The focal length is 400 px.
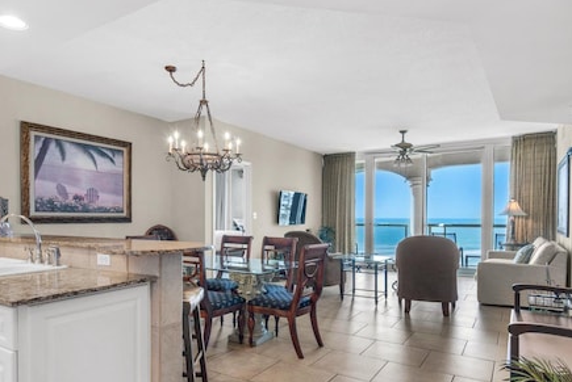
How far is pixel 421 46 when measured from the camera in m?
3.52

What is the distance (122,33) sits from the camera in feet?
10.3

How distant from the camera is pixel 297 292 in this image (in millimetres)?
3300

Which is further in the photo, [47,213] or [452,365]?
[47,213]

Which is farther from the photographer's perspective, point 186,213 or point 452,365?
point 186,213

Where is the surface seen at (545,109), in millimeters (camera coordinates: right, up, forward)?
(2388, 737, 3956)

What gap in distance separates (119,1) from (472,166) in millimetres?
7553

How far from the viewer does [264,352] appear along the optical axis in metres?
3.32

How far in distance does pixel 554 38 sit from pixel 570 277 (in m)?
3.57

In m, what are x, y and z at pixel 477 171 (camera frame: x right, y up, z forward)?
(3.70, 0.35, 8.10)

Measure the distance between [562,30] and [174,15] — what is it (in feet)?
7.74

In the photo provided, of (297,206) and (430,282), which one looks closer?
(430,282)

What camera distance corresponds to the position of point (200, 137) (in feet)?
15.1

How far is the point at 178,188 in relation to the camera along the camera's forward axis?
5.79m

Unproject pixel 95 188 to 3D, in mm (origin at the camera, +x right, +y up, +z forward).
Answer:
(-2293, 24, 4721)

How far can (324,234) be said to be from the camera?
8.79m

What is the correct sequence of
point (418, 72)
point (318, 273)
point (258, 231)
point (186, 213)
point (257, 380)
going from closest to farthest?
1. point (257, 380)
2. point (318, 273)
3. point (418, 72)
4. point (186, 213)
5. point (258, 231)

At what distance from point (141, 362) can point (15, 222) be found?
119 inches

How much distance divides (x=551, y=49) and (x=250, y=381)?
284 cm

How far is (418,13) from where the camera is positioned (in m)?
2.17

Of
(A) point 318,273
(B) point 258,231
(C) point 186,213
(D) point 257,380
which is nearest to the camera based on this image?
(D) point 257,380

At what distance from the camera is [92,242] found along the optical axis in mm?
2375

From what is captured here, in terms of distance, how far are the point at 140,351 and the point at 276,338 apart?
2.16 metres
